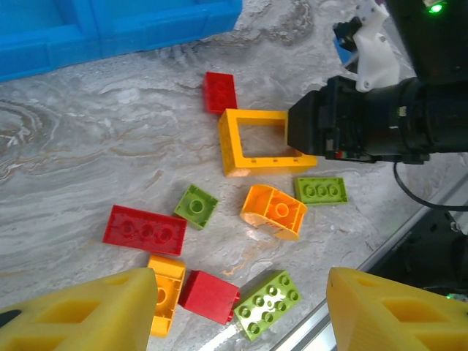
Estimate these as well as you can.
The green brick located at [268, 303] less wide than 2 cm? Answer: Nope.
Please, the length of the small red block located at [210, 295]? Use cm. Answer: Roughly 4.4 cm.
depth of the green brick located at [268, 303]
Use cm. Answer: Roughly 26.2 cm.
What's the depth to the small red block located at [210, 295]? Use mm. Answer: Roughly 235 mm.
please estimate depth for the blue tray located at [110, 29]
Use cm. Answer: Roughly 24.5 cm.
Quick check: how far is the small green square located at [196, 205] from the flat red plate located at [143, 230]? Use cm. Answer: Roughly 5.2 cm.
